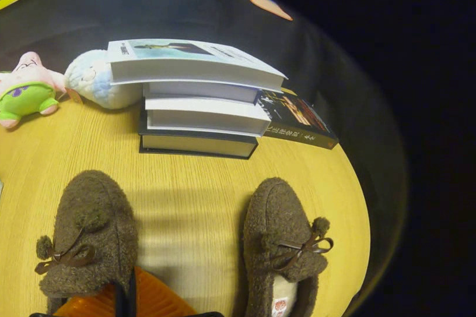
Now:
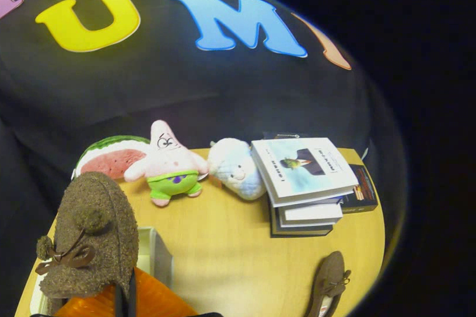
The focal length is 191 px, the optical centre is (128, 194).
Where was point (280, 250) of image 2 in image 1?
[157, 172]
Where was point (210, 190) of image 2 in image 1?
[70, 107]
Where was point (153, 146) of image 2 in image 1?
[12, 73]
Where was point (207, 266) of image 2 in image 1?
[35, 193]
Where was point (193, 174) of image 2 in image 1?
[37, 85]
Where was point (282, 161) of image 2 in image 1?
[138, 46]
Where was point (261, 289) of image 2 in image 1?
hidden
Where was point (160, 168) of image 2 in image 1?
[4, 88]
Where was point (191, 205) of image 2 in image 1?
[40, 126]
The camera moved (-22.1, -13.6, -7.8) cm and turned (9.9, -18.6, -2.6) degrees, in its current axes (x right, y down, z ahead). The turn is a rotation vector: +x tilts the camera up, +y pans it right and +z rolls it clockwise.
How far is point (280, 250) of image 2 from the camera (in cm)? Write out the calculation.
Same point in image 1: (157, 172)
Lens distortion: too large to triangulate
Depth by eye ~ 31.0 cm
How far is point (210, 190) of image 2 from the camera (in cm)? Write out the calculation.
Same point in image 1: (70, 107)
Lens distortion: too large to triangulate
Depth by eye ~ 49.6 cm
